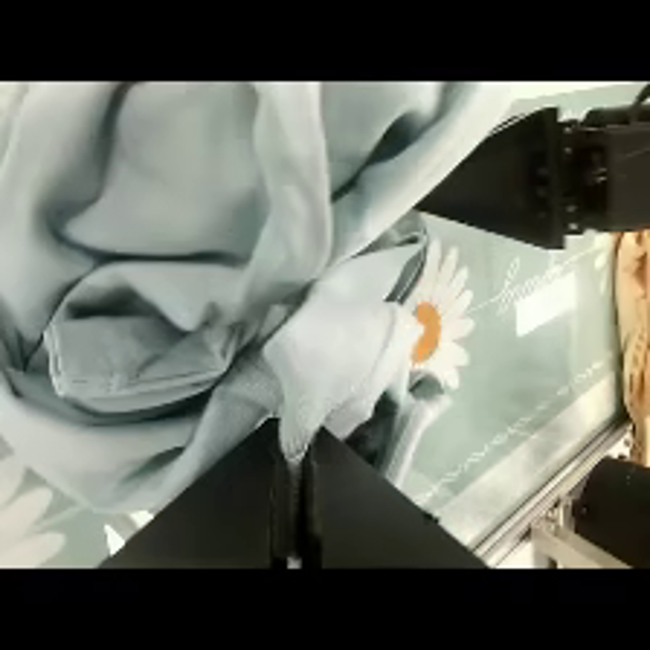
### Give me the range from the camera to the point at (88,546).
Roughly 30.1 cm from the viewpoint.

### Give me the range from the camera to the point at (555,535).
Roughly 56.5 cm from the viewpoint.

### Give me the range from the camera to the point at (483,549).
Roughly 52.5 cm from the viewpoint.

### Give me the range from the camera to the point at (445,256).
Roughly 45.8 cm from the viewpoint.

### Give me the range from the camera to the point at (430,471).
Roughly 47.5 cm from the viewpoint.

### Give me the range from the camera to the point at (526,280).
Roughly 54.0 cm from the viewpoint.

